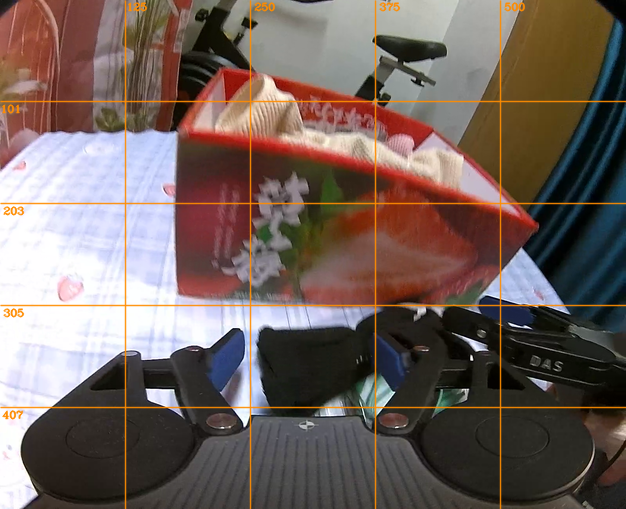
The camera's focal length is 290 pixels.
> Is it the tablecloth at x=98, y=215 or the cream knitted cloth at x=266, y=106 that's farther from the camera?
the tablecloth
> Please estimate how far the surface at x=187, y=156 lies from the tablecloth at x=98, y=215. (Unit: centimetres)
17.9 centimeters
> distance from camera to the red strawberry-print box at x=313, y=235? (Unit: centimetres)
18.2 centimeters
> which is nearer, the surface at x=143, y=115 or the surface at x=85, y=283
the surface at x=85, y=283
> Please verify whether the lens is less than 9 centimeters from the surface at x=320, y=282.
no
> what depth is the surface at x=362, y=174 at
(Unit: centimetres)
15.5 centimeters
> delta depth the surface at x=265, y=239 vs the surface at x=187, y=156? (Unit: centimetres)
4.8 centimeters
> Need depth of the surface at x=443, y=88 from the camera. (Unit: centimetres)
86.9 centimeters
